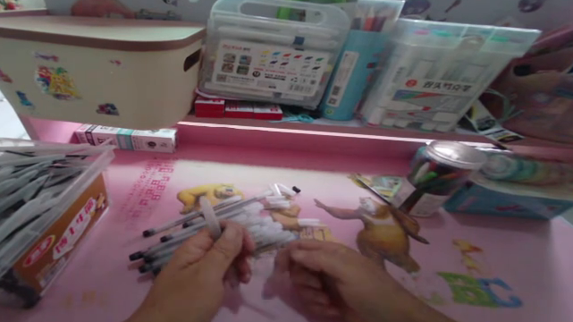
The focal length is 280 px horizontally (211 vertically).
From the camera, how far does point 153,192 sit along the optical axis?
0.400 metres

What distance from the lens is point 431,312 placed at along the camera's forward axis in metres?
0.262

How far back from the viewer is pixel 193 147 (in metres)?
0.518

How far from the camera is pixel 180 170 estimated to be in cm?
45.4

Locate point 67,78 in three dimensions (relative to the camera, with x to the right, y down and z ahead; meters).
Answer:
(-0.214, -0.106, 0.223)

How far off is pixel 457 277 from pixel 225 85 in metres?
0.402

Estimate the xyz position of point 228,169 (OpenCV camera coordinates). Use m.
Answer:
(-0.103, 0.020, 0.483)

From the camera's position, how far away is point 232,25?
296mm

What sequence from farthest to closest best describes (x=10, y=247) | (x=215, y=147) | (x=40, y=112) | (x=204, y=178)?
(x=215, y=147) > (x=204, y=178) > (x=40, y=112) > (x=10, y=247)

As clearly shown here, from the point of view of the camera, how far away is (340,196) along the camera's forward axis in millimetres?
469

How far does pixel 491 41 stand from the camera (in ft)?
0.978

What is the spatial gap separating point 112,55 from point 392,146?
1.947 feet

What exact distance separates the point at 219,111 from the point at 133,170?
216mm

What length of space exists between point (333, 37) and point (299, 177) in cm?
29.3

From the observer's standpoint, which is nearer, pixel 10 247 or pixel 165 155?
pixel 10 247

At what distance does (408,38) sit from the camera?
0.305m

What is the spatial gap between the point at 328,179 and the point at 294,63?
0.889ft

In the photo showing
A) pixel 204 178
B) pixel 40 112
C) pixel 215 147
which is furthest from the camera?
pixel 215 147

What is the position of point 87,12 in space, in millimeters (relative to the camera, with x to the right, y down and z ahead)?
(-279, -278, 311)

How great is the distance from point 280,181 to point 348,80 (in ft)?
0.779

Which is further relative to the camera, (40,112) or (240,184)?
(240,184)

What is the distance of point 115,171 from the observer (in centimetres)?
41.8

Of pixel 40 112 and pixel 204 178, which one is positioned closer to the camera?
pixel 40 112
